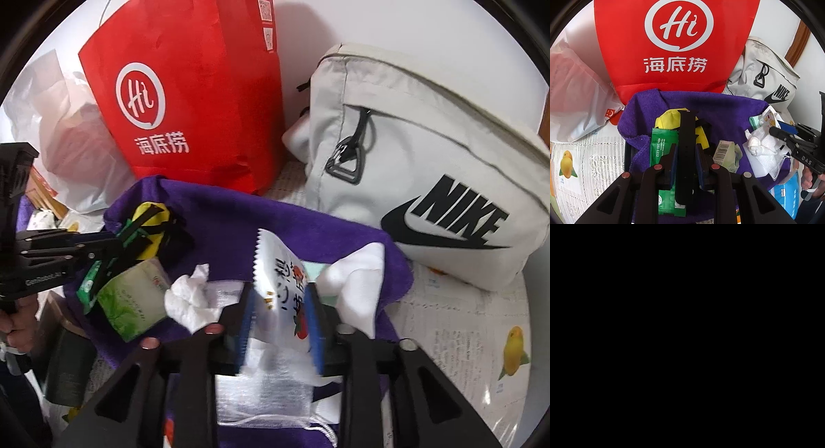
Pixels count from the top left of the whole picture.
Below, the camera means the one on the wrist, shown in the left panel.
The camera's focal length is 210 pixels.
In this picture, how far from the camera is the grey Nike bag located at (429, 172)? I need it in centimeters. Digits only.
12.5

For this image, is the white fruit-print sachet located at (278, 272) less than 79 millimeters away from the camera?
no

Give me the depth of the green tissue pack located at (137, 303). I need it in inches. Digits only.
5.7

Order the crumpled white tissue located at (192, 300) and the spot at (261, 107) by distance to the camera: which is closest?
crumpled white tissue located at (192, 300)

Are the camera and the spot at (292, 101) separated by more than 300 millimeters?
no

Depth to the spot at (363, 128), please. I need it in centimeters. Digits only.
14.6

